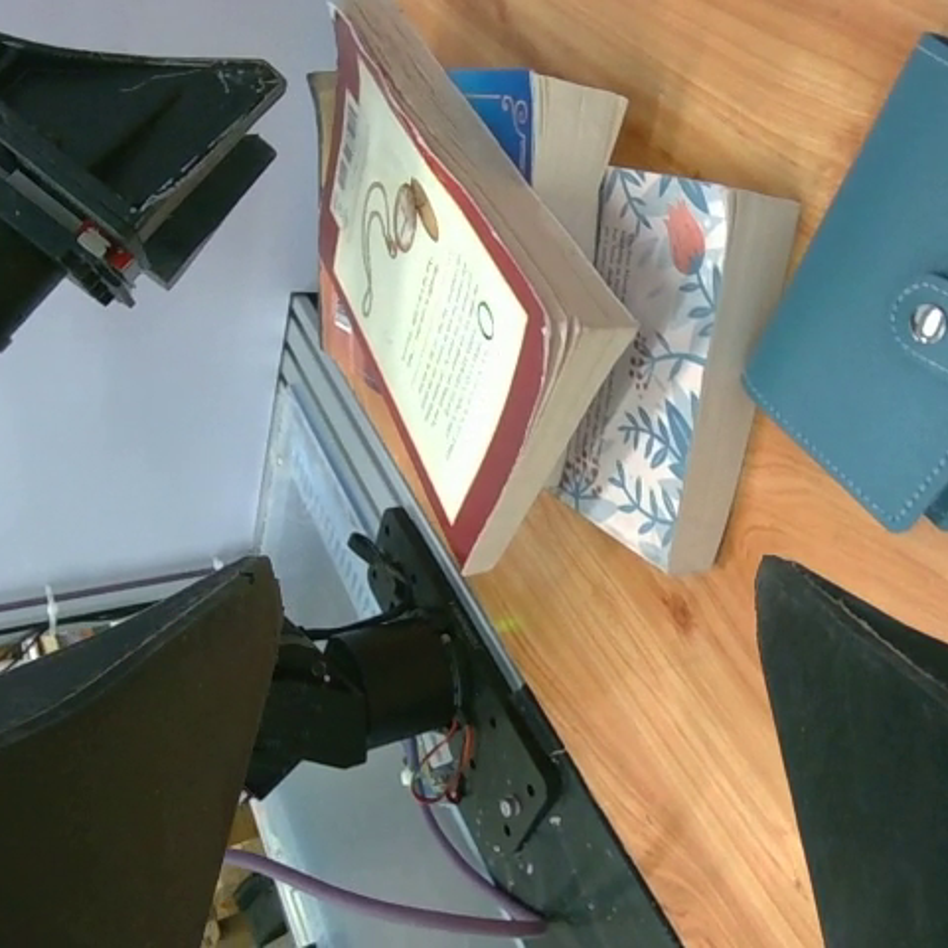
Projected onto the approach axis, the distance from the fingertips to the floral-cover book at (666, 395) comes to 0.11 m.
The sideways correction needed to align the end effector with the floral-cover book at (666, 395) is 0.05 m right.
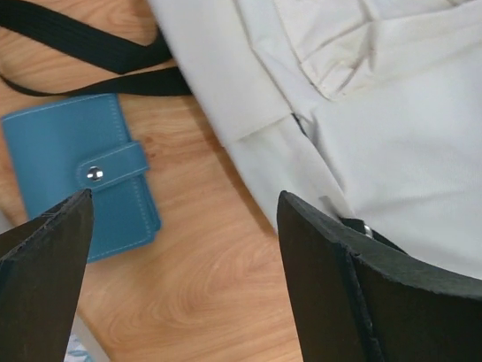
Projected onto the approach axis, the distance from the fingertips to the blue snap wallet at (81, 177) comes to 0.06 m.
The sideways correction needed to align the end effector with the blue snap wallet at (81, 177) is 0.06 m left.
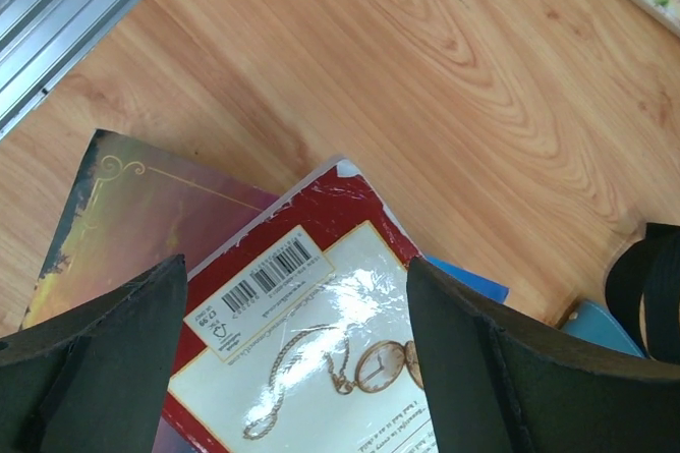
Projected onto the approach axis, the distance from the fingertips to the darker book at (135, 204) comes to 0.04 m.
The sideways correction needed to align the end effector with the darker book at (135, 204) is 0.07 m left.
